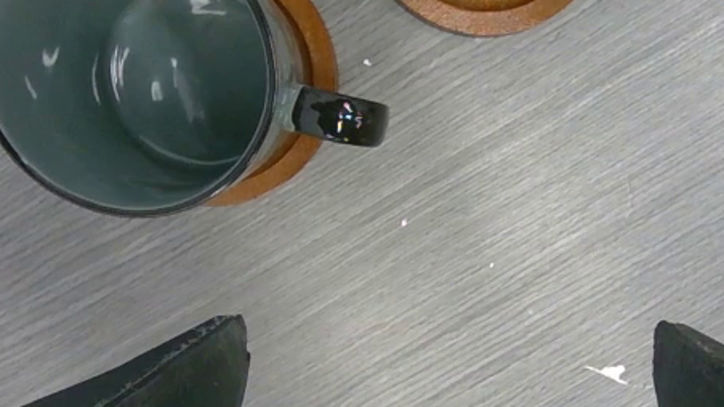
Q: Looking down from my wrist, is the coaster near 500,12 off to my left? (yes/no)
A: no
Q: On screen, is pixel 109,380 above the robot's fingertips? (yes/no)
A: no
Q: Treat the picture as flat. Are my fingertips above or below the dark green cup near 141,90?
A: below
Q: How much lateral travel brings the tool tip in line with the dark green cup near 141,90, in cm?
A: 12.9cm to the left
